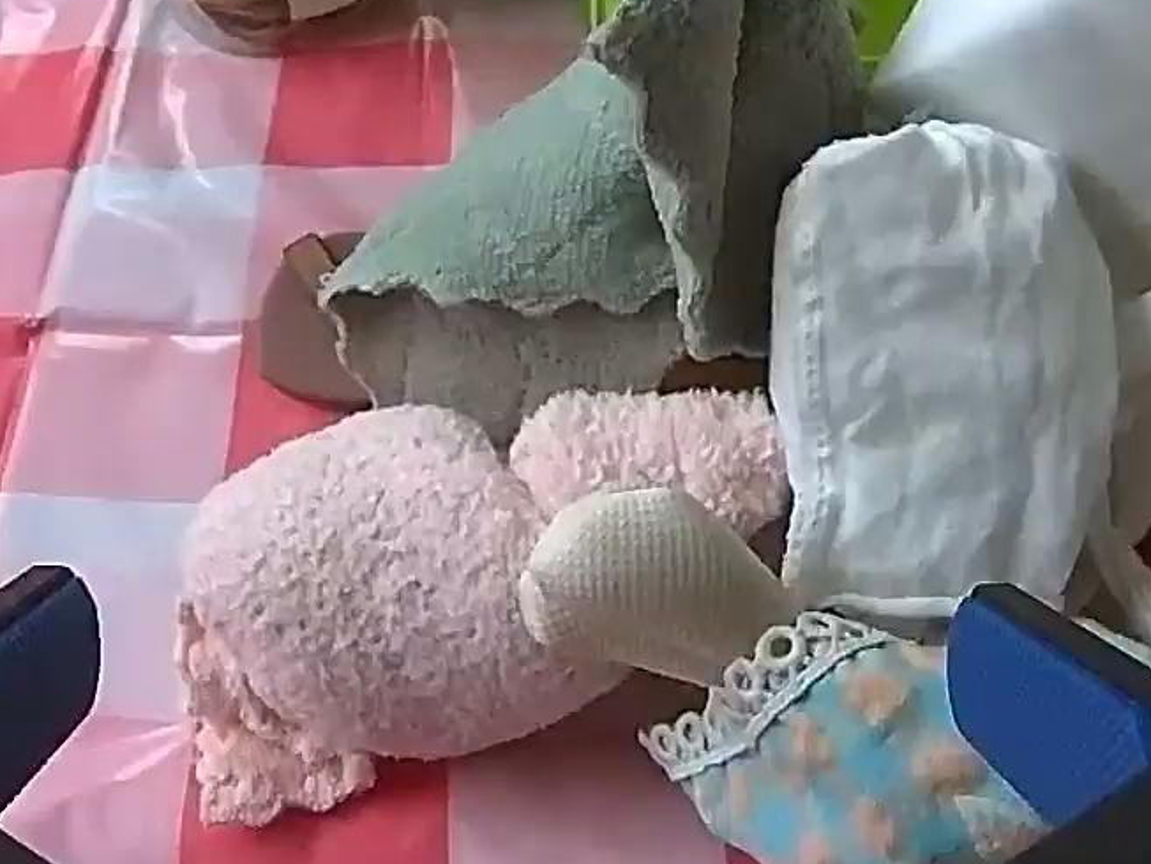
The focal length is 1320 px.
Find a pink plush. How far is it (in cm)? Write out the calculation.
Pixel: (353, 624)
Edge pixels: (410, 407), (531, 732)
Size in the image = sqrt((531 - 410)^2 + (732 - 407)^2) = 347 px
Real size: about 6.4 cm
Depth = focal length * real size / size in the image = 1320 * 6.4 / 347 = 24.3 cm
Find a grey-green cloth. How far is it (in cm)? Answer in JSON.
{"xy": [588, 241], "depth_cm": 24.1}
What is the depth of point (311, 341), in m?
0.331
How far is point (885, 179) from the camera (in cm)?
20.0
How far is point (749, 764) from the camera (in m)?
0.209
